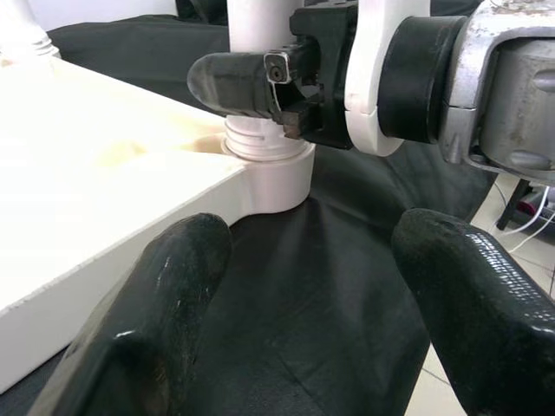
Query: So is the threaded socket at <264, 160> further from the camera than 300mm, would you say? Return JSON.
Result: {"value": false}
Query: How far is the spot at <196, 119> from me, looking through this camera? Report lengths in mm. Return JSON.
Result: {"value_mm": 228}
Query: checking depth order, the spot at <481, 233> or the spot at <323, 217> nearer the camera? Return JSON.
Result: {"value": "spot at <481, 233>"}
